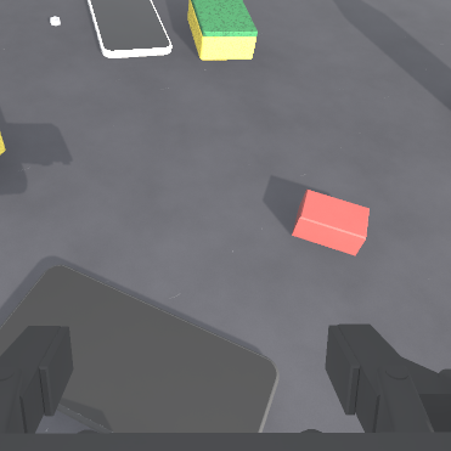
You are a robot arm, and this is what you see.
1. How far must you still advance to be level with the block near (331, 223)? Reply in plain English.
The block near (331, 223) is 184 mm ahead.
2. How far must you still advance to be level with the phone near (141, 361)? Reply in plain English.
The phone near (141, 361) is 104 mm ahead.
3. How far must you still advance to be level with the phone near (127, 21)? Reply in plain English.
The phone near (127, 21) is 410 mm ahead.
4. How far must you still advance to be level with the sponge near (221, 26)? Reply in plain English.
The sponge near (221, 26) is 372 mm ahead.
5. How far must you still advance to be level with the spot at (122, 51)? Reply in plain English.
The spot at (122, 51) is 362 mm ahead.
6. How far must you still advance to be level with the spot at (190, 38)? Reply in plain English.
The spot at (190, 38) is 412 mm ahead.
